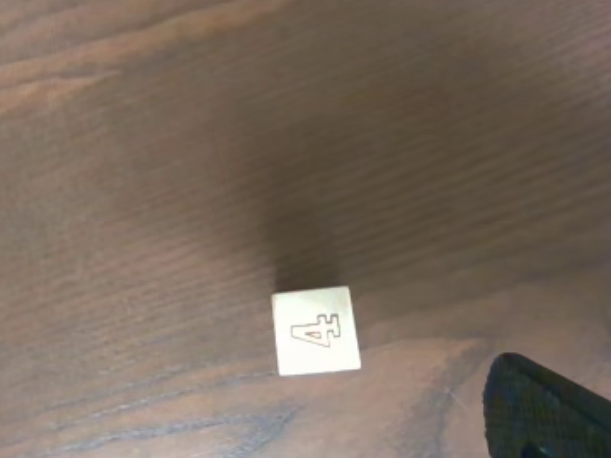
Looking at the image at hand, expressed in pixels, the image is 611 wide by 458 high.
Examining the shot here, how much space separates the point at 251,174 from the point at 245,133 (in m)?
0.021

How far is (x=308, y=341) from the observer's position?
0.687 ft

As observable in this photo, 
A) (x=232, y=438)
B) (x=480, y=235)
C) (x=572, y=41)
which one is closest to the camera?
(x=232, y=438)

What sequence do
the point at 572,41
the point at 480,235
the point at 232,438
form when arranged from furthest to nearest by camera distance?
1. the point at 572,41
2. the point at 480,235
3. the point at 232,438

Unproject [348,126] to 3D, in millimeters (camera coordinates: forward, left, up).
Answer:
(263, -19, 48)

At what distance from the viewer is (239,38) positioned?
0.902 feet

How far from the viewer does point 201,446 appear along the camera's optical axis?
22.8 cm

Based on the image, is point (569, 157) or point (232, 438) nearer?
point (232, 438)

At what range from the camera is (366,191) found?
0.255 meters

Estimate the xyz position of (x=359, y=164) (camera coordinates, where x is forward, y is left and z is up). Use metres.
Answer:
(0.259, -0.024, 0.030)

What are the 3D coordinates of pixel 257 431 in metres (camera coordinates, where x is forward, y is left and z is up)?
(0.230, 0.020, -0.083)

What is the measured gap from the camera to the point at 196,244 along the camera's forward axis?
24.8cm

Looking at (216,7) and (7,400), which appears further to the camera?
(216,7)

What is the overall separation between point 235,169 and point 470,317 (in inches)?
4.67

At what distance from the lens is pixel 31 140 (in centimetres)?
26.0

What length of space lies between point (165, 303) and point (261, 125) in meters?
0.095

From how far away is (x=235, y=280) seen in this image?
0.245 m

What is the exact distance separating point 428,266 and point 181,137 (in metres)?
0.127

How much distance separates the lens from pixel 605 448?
7.3 cm

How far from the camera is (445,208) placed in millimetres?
254

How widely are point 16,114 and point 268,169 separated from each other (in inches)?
5.35

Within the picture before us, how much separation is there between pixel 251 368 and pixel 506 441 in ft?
0.505

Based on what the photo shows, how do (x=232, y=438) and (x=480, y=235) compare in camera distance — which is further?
(x=480, y=235)
